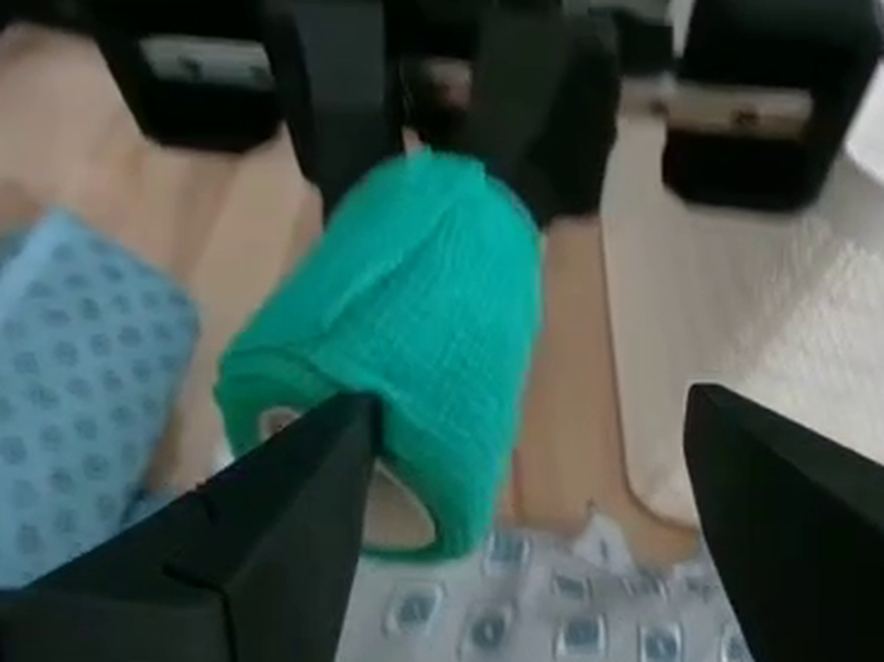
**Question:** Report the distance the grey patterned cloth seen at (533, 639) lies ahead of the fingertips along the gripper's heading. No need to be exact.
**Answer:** About 10 centimetres.

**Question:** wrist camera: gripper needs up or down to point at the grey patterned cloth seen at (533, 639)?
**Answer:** Down.

